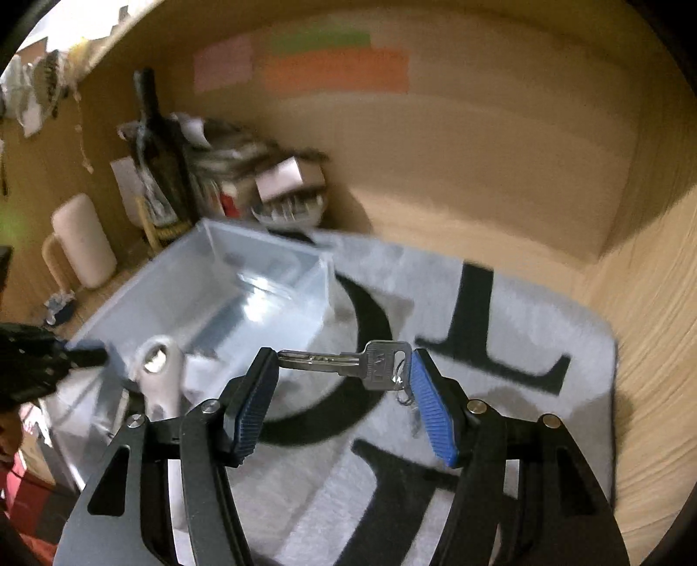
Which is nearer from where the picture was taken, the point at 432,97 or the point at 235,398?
the point at 235,398

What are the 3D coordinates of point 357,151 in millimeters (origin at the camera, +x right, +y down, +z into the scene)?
(22, -190, 337)

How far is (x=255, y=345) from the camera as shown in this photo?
0.237 metres

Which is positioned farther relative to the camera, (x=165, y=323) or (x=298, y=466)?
(x=165, y=323)

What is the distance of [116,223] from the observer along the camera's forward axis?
1.190 feet

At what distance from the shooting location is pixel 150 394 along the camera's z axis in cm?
16.3

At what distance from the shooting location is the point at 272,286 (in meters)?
0.277

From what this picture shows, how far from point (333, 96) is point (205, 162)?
0.195 metres

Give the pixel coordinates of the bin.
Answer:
[244, 296]

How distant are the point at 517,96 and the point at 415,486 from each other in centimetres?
39.3

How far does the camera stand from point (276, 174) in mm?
327

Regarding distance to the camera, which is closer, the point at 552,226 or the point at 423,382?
the point at 423,382

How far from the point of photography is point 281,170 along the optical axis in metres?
0.322

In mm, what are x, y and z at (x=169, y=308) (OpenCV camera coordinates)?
(-185, 21, 245)

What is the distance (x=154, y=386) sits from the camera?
16.4 cm

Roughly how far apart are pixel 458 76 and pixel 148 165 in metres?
0.389

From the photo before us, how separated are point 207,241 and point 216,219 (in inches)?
4.18

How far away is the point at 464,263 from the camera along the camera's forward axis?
31.4 cm
